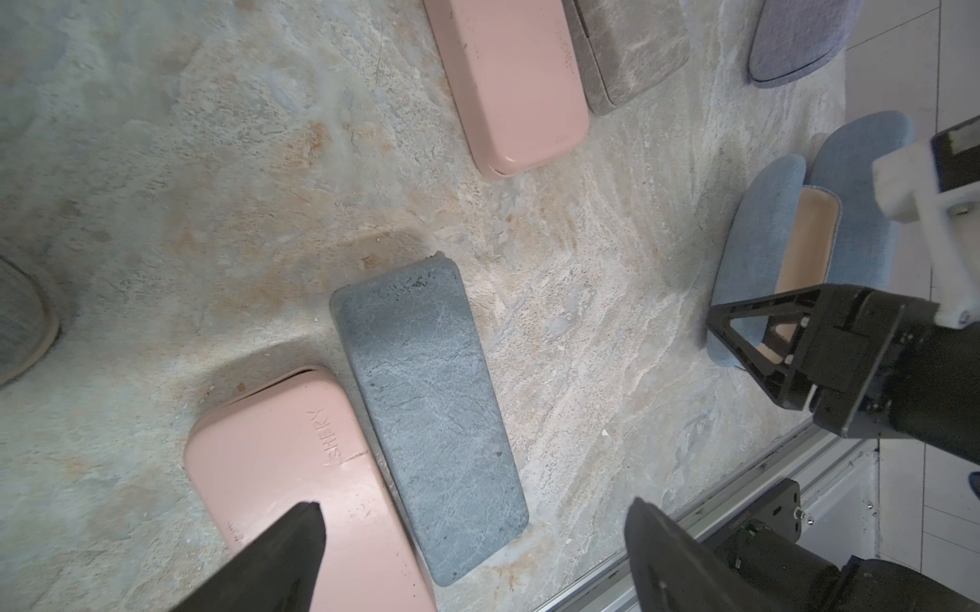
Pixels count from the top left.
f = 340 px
What does the grey case seen at (403, 317) measure across? Report lengths in cm. Return JSON. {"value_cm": 6.2}
How far does the grey case seen at (403, 317) extend at its longest? Report lengths in cm. Return JSON. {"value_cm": 15.7}
What's the distance from my viewpoint to the grey case seen at (403, 317)? Report lengths in cm. Return JSON. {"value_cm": 16.4}
